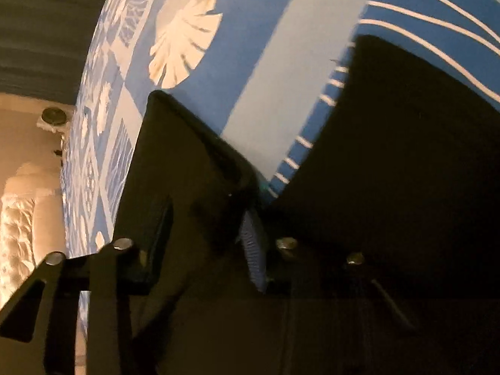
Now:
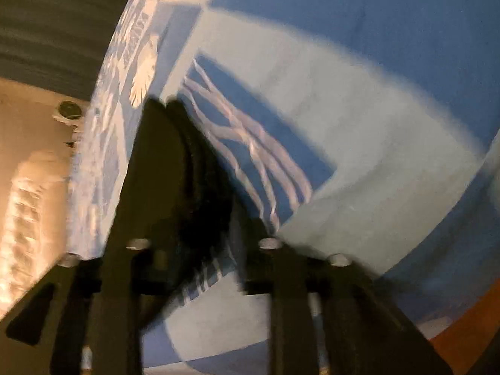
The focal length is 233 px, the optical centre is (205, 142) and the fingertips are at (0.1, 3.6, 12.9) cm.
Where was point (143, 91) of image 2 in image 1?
[192, 52]
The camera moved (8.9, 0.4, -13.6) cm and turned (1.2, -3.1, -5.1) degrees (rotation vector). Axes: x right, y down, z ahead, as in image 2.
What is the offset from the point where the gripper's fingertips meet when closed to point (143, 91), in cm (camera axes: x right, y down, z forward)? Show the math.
Same point in image 1: (192, 52)
Lens distortion: small
Corrected for the turn = (192, 52) rotated by (-1.2, 3.1, 5.1) degrees = (212, 57)
Shift in x = 212 - 143 = 69 px
Pixels from centre = 212 - 205 = 7 px
Depth = (focal length * move right - pixels from centre * move ahead) / shift = (233 * 8.9 - 7 * (-13.6)) / 69 = (2073.7 - (-95.2)) / 69 = 2168.9 / 69 = 31.4 cm
Right of the camera: about -8.7 cm
Down from the camera: about -7.2 cm
Offset = (right, down, depth) - fingertips = (-8.7, -7.2, 31.4) - (0.1, 3.6, 12.9) = (-8.8, -10.8, 18.5) cm
Would the fingertips close on that exact spot? no
